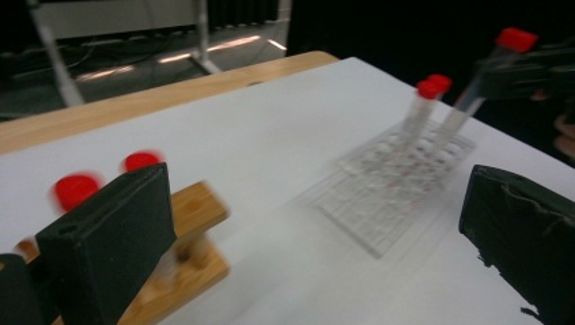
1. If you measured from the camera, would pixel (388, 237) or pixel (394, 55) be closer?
Pixel (388, 237)
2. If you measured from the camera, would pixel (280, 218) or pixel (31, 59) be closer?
Pixel (280, 218)
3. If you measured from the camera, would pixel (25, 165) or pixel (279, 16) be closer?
Pixel (25, 165)
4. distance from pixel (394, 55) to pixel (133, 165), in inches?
48.4 in
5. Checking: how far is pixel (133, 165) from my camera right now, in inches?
6.2 in
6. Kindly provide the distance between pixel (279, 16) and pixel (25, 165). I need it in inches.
108.4 in
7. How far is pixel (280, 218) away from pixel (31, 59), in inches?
81.0 in
